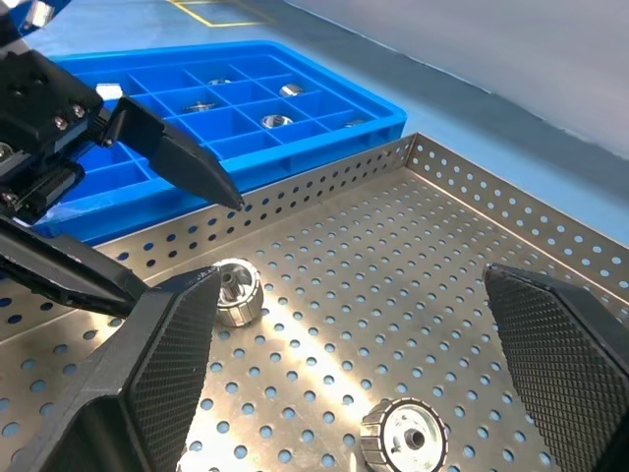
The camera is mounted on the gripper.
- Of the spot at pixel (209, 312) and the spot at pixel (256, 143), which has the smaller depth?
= spot at pixel (209, 312)
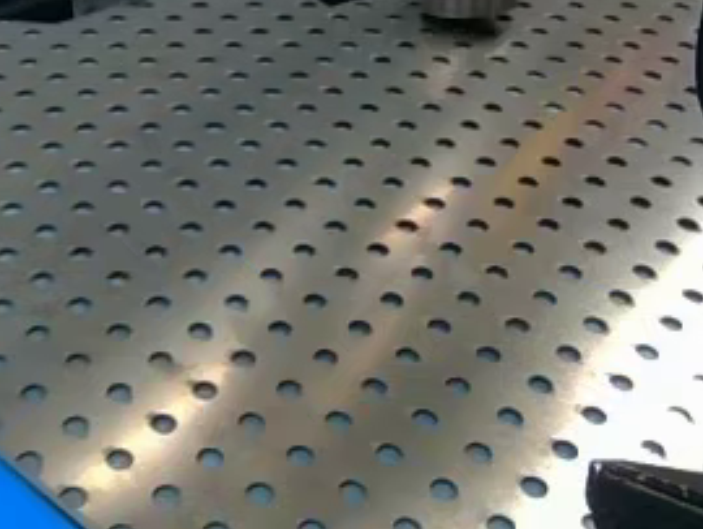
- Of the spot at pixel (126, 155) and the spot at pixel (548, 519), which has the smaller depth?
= spot at pixel (548, 519)
